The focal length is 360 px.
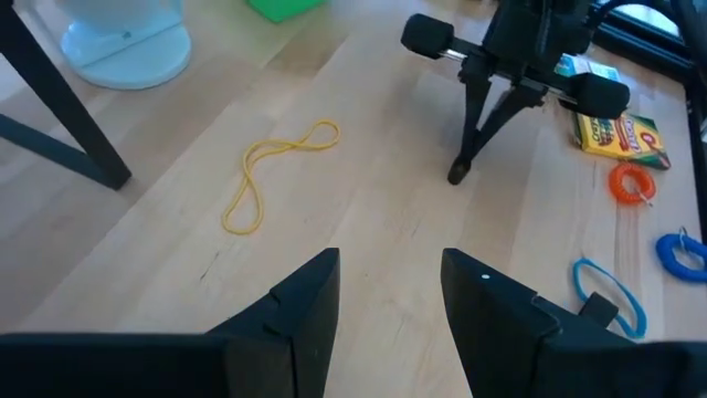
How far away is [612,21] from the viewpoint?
0.506m

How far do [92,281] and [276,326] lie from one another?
0.237 metres

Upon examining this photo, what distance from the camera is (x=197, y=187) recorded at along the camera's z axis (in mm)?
278

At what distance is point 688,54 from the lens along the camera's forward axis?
493 millimetres

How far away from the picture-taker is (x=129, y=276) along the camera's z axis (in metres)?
0.238

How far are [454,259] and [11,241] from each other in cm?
29.0

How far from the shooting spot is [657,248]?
335 mm

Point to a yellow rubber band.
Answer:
[246, 169]

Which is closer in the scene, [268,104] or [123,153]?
[123,153]

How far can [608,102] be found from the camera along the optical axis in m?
0.278

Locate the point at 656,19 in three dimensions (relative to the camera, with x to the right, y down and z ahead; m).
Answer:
(0.453, -0.277, 0.535)

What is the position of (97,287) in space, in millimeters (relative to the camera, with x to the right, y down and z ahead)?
(-169, 56, 231)

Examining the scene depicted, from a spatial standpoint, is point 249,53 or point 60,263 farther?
point 249,53

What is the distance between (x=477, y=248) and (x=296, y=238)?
150 millimetres

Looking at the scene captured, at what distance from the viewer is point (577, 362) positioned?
0.050 meters

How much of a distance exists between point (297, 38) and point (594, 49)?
0.412 m

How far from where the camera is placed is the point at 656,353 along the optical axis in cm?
3.8

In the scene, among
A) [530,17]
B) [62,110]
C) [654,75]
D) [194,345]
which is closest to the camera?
[194,345]
